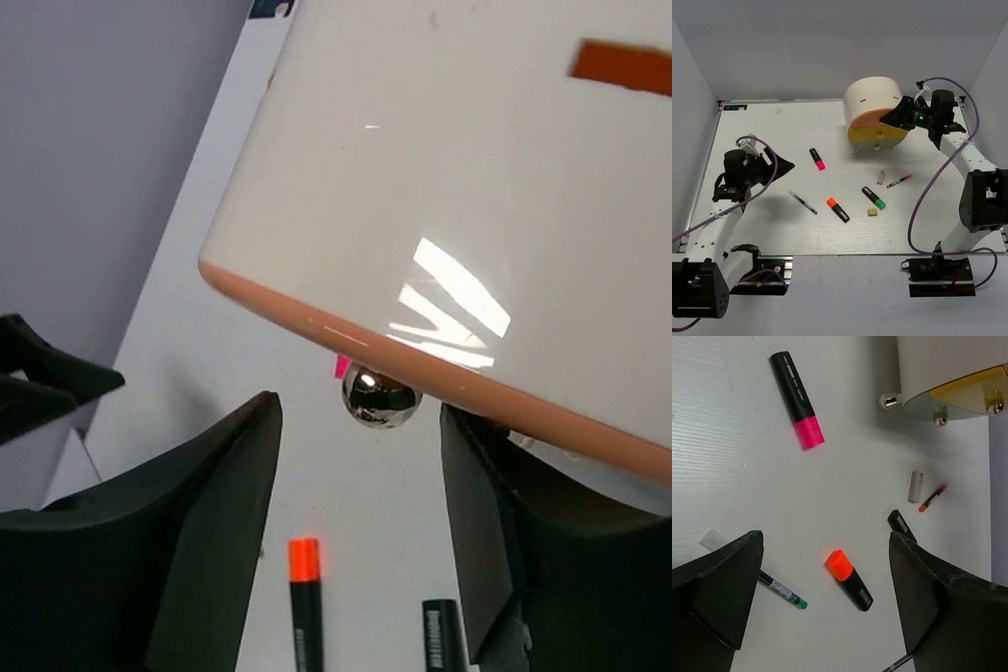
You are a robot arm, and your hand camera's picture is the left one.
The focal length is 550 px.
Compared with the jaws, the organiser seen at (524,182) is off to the right.
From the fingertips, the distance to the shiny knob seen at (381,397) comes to 6 mm.
